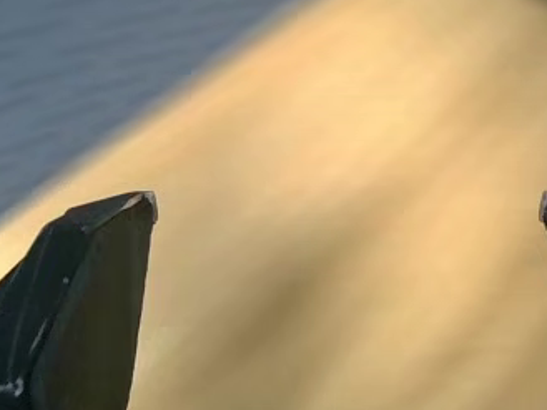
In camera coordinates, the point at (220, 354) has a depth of twenty-five centimetres.
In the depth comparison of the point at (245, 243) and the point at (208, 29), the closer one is the point at (245, 243).
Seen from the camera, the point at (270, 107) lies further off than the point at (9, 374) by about twenty-five centimetres.
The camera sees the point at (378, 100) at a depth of thirty-two centimetres.
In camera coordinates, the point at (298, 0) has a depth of thirty-six centimetres.
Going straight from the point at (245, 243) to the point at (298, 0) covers fifteen centimetres.
